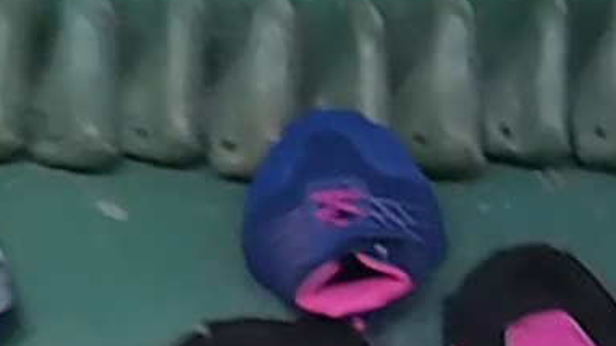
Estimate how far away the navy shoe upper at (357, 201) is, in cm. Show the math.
Edges: (340, 108), (340, 319)
True span ≈ 15.1 cm
Apparent span = 319 - 108 = 211 px
Focal length ≈ 1040 px
Distance = focal length × true span / apparent span = 1040 × 15.1 / 211 = 74.4 cm
